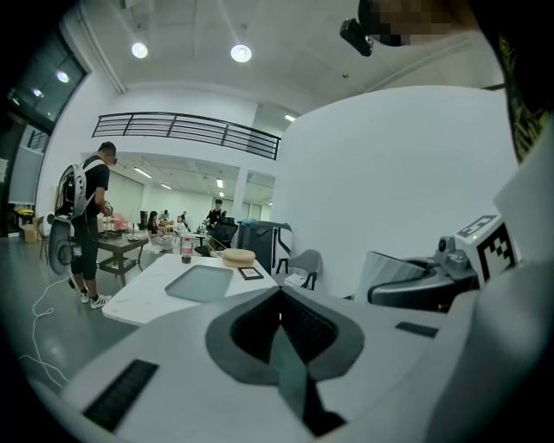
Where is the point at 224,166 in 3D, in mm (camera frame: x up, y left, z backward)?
(1469, 1391, -3088)

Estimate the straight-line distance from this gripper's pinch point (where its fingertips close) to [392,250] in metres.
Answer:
1.103

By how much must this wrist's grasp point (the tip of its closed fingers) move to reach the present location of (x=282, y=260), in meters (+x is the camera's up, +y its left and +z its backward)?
(-0.411, -0.043, -1.505)

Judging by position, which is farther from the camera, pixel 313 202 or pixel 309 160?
pixel 309 160

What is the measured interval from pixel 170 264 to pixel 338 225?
1485mm

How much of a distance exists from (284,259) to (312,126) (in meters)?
2.311

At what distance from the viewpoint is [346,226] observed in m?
1.237

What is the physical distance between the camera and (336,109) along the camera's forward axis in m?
1.474

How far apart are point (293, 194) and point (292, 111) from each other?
3445 millimetres

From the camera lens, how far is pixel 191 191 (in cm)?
543.0

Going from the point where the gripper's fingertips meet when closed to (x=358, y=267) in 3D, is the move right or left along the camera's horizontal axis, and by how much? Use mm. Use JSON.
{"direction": "right", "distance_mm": 709}

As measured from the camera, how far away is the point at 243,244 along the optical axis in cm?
189.0

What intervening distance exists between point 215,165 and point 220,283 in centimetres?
334.8

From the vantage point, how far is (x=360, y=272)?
1011mm

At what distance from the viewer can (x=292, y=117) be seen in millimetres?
4249

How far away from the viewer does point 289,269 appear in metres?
1.920

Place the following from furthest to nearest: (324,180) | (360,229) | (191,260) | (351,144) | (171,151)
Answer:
(171,151), (324,180), (351,144), (360,229), (191,260)

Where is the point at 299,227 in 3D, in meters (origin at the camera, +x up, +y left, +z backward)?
(-0.073, -0.318, -2.012)

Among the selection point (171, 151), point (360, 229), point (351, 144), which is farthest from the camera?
point (171, 151)

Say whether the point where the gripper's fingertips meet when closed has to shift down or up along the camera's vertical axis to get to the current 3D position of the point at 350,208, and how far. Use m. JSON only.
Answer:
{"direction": "up", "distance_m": 0.208}

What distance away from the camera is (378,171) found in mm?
958

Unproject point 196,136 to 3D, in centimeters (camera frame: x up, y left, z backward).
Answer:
(230.2, 217.4, -274.4)

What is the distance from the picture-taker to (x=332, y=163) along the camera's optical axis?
1.503 metres

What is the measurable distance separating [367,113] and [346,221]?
124.4cm

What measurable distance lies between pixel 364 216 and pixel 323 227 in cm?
54.7

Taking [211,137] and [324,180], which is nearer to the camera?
[324,180]

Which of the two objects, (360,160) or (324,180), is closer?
(360,160)
